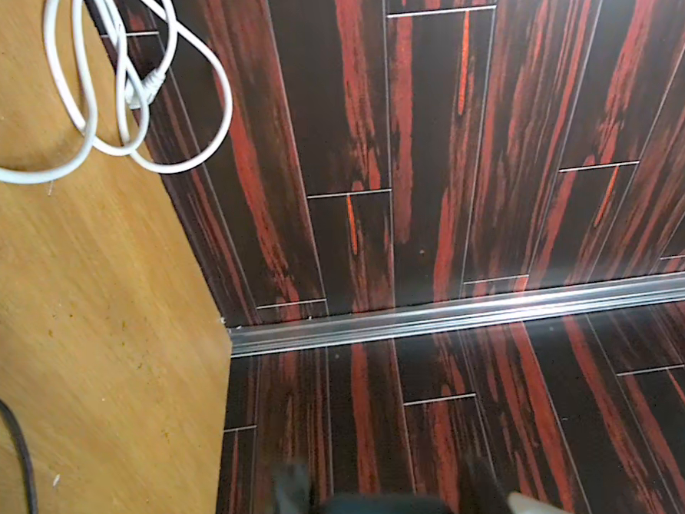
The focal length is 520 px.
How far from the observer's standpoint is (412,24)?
1.595 feet

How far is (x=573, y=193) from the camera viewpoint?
689 millimetres

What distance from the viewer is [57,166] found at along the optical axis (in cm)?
35.9

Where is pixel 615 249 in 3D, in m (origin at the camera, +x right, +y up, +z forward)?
(0.432, 0.013, 0.793)

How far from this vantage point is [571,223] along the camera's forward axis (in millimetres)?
737

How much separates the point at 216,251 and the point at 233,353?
206 millimetres

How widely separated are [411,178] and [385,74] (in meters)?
0.16

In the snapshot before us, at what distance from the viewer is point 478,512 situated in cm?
8.7

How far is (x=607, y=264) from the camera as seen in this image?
2.694ft

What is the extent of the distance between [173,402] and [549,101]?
0.52 m

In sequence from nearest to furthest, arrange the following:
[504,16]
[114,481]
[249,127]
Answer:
1. [114,481]
2. [504,16]
3. [249,127]

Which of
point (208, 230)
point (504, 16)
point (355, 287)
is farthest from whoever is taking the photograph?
point (355, 287)

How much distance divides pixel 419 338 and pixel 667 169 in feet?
1.44

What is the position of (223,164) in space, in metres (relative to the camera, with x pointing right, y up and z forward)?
(-0.138, 0.104, 0.611)

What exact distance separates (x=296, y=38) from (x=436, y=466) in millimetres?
565

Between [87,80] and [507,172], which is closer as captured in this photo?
[87,80]

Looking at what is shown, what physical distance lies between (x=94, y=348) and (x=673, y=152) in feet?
2.28

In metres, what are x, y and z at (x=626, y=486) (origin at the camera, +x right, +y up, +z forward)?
(0.383, -0.285, 0.709)

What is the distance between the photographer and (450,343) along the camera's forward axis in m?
0.86

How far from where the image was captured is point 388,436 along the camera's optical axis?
2.562 ft

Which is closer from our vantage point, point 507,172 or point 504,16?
point 504,16

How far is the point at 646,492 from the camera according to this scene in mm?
703
